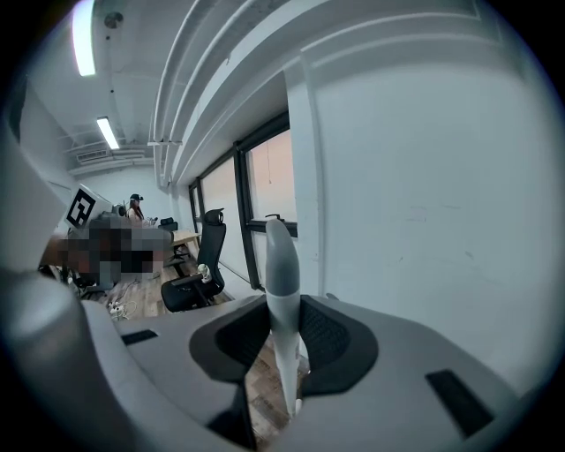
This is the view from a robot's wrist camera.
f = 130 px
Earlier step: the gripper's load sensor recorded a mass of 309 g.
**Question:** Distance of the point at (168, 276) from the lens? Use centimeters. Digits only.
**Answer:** 198.3

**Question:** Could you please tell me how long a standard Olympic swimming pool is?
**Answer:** A standard Olympic swimming pool is 50 metres long.

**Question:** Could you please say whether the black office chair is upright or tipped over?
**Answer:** The black office chair is standing upright.

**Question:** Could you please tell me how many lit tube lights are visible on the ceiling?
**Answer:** There are two lit tube lights on the ceiling.

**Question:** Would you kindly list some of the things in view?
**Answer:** Office chair, windows, ceiling lights, pipes, desk, white wall, gripper

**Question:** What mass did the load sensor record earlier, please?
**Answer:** 309 g

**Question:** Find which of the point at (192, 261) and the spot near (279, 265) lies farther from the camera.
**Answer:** point at (192, 261)

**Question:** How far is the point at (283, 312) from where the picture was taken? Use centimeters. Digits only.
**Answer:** 8.3

